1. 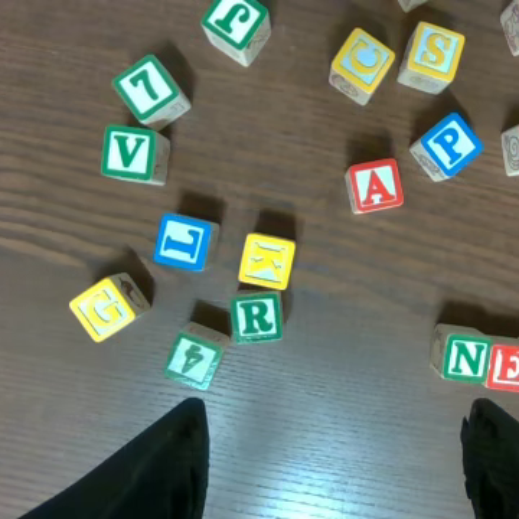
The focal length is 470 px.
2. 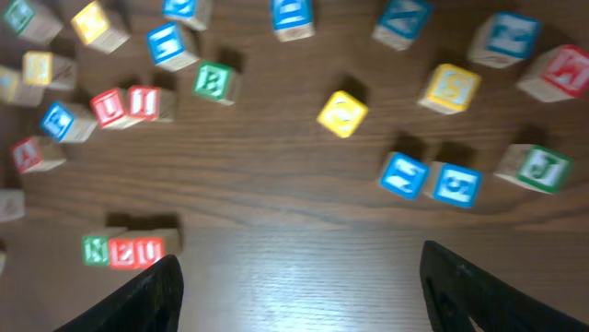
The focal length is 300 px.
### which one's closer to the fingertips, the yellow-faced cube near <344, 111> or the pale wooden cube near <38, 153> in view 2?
yellow-faced cube

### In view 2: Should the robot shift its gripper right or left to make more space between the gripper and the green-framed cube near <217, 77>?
right

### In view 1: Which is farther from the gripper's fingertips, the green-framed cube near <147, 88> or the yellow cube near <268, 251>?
green-framed cube

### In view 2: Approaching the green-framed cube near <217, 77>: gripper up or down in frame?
up

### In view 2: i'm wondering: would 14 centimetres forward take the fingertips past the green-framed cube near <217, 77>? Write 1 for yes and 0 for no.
0

